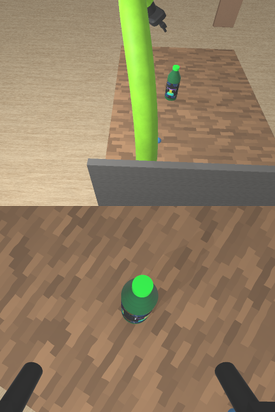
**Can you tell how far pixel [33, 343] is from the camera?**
approx. 496 mm

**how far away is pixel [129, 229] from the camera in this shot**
approx. 560 mm

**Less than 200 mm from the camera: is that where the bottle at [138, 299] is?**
no

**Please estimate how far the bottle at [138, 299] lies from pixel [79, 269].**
approx. 234 mm

